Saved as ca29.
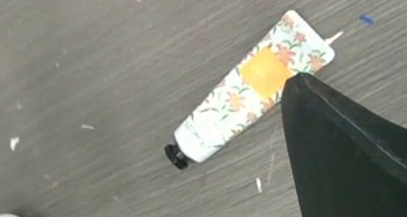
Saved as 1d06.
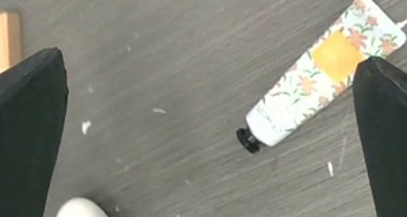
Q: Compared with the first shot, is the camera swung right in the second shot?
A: no
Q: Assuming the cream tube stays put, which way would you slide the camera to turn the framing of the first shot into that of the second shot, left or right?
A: left
